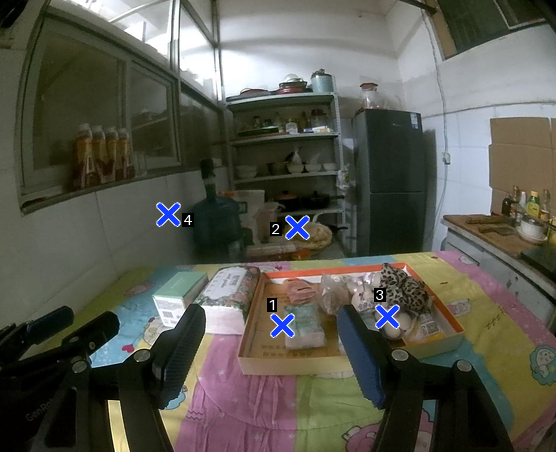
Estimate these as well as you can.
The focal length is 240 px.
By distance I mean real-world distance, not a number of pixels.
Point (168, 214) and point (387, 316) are 37 inches apart.
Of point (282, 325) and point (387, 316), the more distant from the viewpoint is point (282, 325).
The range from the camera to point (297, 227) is 58 inches.
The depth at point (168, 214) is 37 inches.
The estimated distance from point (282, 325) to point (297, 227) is 45 inches.
